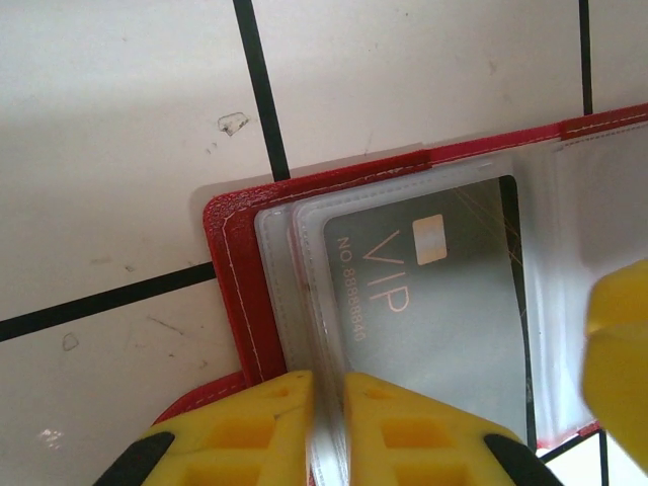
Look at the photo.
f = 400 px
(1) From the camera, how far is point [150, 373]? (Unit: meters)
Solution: approx. 0.088m
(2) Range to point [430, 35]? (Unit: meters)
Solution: approx. 0.100m
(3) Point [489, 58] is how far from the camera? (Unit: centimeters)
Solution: approx. 10.7cm
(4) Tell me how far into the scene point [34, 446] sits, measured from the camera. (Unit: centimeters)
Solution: approx. 8.2cm
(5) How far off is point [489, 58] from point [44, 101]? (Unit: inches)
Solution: approx. 4.1in
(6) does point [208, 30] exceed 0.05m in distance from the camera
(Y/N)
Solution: Y
